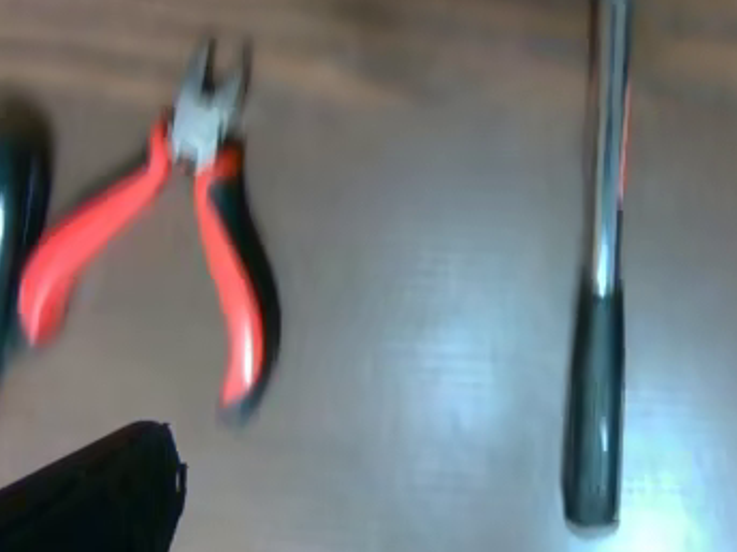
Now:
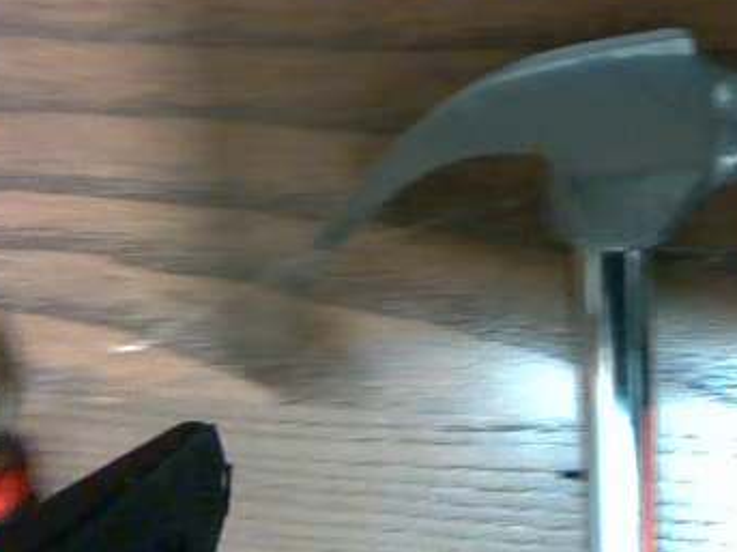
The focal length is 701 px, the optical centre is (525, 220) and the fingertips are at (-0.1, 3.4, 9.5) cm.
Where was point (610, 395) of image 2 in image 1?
[616, 74]
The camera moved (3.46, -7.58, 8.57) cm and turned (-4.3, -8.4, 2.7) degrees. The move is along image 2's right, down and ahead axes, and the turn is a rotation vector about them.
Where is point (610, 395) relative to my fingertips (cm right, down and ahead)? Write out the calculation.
Match in image 1: (616, 74)
Lens distortion: small
With the camera's turn undone = (616, 74) rotated by (4.3, 8.4, -2.7) degrees = (717, 6)
Disparity in y = 6 - 395 = -389 px
Pixels from centre = 6 - 220 = -214 px
Depth = (focal length × move down - pixels from centre × move ahead) / disparity = (701 × (-7.58) - (-214) × 8.57) / (-389) = (-5313.58 - (-1833.98)) / (-389) = -3479.6 / (-389) = 8.9 cm
Right of the camera = (x - centre x) × depth / focal length = (610 - 525) × 8.9 / 701 = 1.1 cm
Down from the camera = (y - centre y) × depth / focal length = (395 - 220) × 8.9 / 701 = 2.2 cm
From the fingertips = (right, down, depth) - fingertips = (1.1, 2.2, 8.9) - (-0.1, 3.4, 9.5) = (1.2, -1.2, -0.6) cm
Between the fingers? maybe
